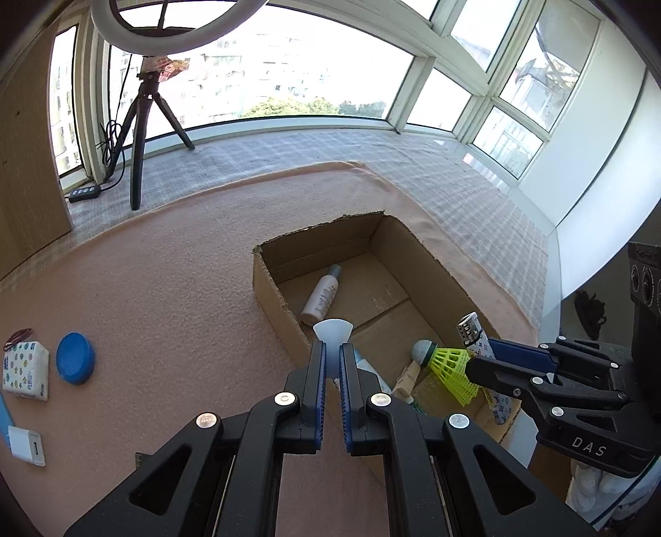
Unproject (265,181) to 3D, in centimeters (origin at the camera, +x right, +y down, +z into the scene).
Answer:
(-10.5, -15.8, 36.7)

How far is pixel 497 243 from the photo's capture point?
19.60 inches

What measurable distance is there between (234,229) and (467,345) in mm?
274

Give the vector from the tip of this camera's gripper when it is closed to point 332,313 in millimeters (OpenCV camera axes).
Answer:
(0, -3, 122)

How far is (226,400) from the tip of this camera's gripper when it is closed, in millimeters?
117

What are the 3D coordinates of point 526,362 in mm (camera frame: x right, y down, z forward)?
(131, 54, 128)

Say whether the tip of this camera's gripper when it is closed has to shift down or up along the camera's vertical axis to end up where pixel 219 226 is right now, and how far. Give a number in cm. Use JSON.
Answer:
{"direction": "up", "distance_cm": 10.3}

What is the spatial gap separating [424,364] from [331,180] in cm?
33.4

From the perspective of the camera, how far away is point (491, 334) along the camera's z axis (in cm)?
22.5

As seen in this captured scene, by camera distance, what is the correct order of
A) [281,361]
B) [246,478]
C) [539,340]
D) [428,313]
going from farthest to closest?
[539,340]
[428,313]
[281,361]
[246,478]

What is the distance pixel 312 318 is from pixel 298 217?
0.17 metres

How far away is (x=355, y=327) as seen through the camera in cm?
25.0

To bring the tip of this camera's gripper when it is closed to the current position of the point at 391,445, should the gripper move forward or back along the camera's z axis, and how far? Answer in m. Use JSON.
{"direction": "back", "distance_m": 0.072}

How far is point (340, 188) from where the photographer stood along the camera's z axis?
1.345ft

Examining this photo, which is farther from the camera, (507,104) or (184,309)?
(507,104)

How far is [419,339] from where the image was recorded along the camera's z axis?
266mm

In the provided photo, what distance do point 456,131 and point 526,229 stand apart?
2.834 ft

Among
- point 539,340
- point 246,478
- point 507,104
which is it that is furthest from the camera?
point 507,104

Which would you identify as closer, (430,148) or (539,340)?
(539,340)

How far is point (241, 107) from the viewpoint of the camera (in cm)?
43.9

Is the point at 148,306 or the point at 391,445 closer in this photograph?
the point at 391,445

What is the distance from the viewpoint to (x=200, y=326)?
210 mm

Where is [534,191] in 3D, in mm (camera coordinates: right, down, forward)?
(1146, -511, 1034)

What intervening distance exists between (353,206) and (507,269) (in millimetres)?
351

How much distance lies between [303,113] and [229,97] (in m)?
0.22

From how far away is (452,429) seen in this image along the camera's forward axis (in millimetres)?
62

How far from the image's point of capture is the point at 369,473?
171mm
